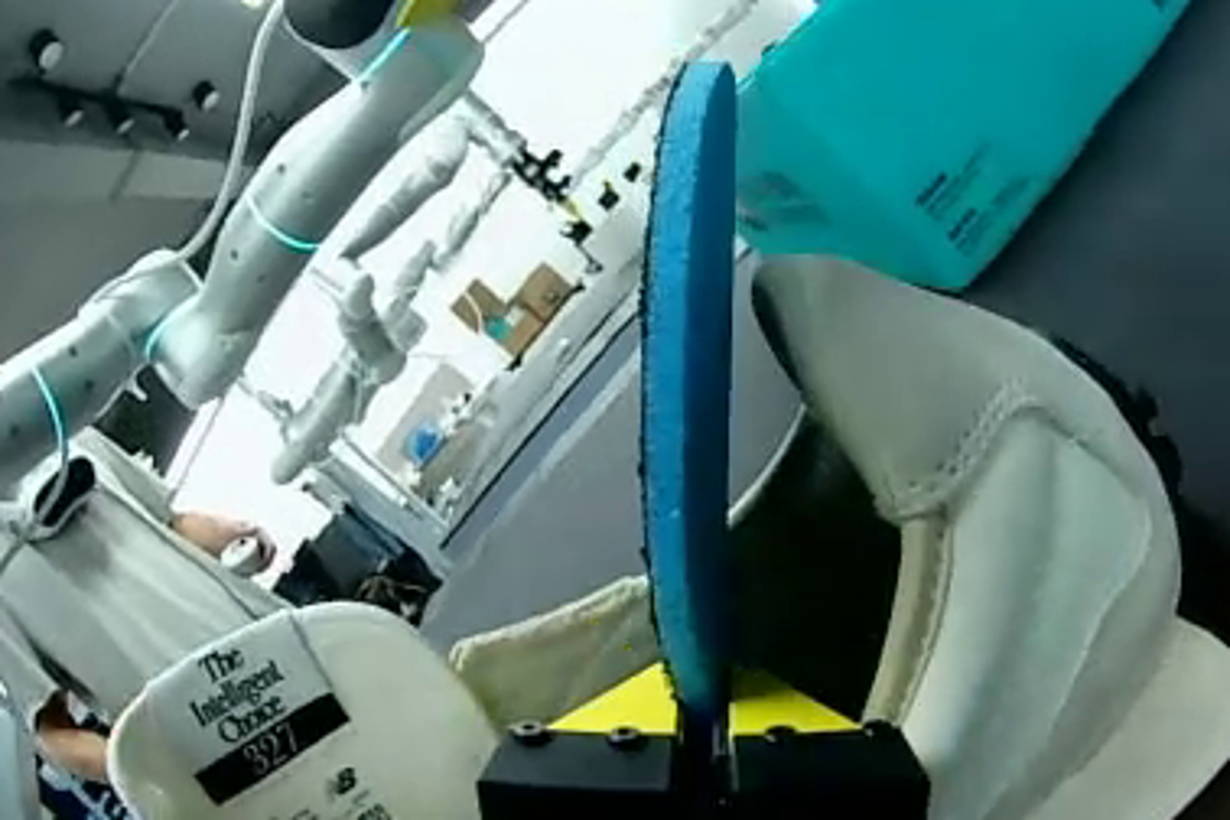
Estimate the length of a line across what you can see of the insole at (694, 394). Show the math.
True size ≈ 1.0 cm
Endpoints: (641, 394), (729, 395)
Size in pixels = √((729 − 641)² + (395 − 394)²) = 88 px
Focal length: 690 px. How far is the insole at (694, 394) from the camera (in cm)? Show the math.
Distance = focal length × true size ÷ size in pixels = 690 × 1.0 ÷ 88 = 7.8 cm
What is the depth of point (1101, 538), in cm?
10.1
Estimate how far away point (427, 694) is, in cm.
11.9
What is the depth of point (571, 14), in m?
4.205
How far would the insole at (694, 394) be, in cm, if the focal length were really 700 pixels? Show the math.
Distance = focal length × true size ÷ size in pixels = 700 × 1.0 ÷ 88 = 8.0 cm
